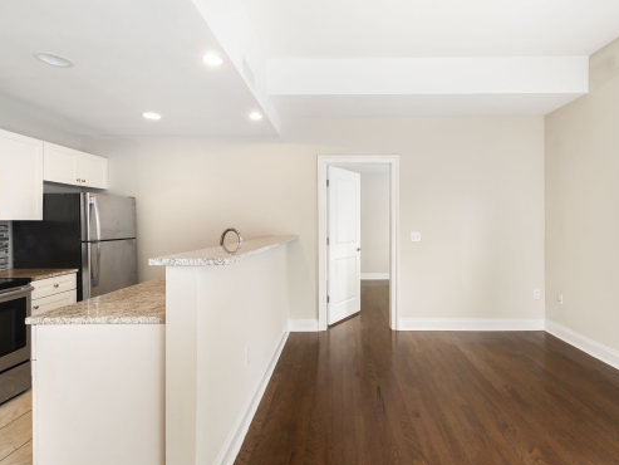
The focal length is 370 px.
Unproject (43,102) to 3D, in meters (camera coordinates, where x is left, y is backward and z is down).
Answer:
(2.18, -3.23, -1.09)

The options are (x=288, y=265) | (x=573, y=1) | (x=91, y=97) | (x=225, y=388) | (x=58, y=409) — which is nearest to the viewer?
(x=58, y=409)

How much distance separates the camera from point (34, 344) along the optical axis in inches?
65.0

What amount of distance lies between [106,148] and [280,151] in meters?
2.02

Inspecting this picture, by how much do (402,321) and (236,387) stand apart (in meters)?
2.53

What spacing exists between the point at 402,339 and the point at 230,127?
2.87 metres

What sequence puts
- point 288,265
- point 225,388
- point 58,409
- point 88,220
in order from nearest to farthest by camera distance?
point 58,409 < point 225,388 < point 88,220 < point 288,265

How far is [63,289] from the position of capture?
11.1 ft

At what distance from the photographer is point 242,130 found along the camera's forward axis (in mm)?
3953

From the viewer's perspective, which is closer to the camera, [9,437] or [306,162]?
[9,437]

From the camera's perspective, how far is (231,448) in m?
2.03

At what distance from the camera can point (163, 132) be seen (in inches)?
164

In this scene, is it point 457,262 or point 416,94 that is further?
point 457,262

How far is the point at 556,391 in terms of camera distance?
8.59 ft

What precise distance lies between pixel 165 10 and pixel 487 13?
7.14 feet

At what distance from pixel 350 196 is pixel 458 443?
3.30 metres

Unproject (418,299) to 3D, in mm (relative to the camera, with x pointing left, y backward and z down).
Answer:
(-1291, -4200, 771)

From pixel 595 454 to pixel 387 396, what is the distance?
1.24m

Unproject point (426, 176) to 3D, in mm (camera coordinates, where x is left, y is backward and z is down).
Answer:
(-1374, -4146, -653)

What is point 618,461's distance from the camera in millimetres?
1840

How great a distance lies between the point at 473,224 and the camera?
13.5 feet

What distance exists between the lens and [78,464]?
168 cm

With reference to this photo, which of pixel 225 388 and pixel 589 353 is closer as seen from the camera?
pixel 225 388
